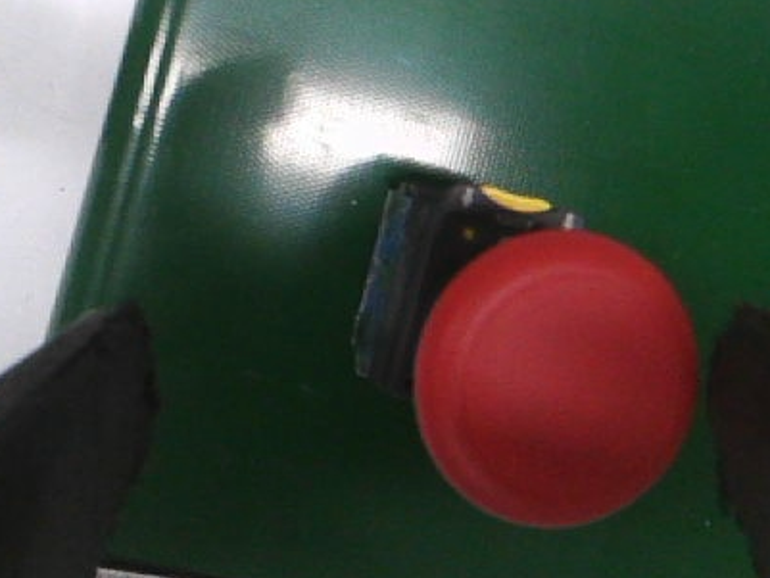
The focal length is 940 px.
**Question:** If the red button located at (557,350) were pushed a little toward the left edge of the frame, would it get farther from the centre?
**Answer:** No.

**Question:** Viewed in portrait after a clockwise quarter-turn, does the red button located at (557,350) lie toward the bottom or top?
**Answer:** Bottom.

